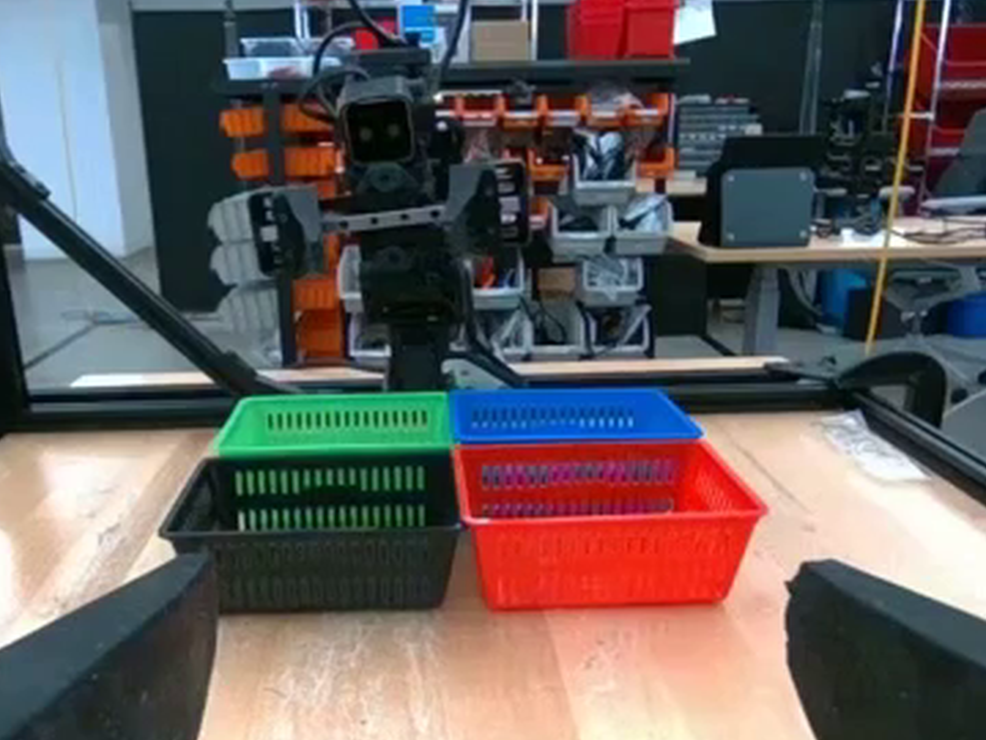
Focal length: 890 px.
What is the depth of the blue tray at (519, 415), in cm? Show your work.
Physical span ≈ 15.5 cm
Edges: (453, 416), (688, 416)
Span in the image = 688 − 453 = 235 px
Distance = focal length × physical span / span in the image = 890 × 15.5 / 235 = 58.7 cm
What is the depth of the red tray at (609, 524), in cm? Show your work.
Physical span ≈ 13.9 cm
Edges: (469, 529), (756, 519)
Span in the image = √((756 − 469)² + (529 − 519)²) = 287 px
Distance = focal length × physical span / span in the image = 890 × 13.9 / 287 = 43.1 cm
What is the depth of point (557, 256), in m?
2.23
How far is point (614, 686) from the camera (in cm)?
39.7
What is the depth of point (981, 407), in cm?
321.1
